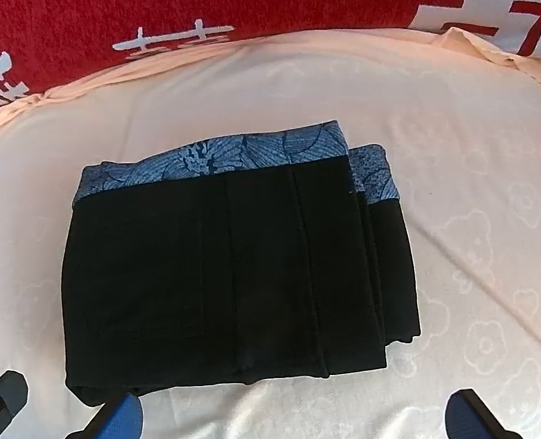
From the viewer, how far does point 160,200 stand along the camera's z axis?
28.5cm

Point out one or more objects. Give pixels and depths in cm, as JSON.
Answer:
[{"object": "peach cloth", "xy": [507, 301], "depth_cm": 27.4}]

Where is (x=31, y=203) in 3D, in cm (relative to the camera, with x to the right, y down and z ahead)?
(-32.2, -3.8, 41.3)

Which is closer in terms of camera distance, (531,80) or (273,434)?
(273,434)

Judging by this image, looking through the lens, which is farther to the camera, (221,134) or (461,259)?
(221,134)

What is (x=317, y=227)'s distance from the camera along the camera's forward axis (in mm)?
260

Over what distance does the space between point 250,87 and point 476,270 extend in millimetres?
313

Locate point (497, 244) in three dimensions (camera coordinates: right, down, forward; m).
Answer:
(0.213, 0.015, 0.293)

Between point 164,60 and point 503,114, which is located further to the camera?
point 164,60

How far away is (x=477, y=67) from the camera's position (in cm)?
36.8

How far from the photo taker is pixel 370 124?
1.187 ft

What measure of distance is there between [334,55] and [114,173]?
0.279 meters

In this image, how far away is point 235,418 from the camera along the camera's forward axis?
286mm

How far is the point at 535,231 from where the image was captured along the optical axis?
291 millimetres

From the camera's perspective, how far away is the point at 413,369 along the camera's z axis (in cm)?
27.2

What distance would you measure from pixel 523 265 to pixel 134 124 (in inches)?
18.58

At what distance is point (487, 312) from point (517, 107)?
0.256 meters

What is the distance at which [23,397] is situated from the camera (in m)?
0.127
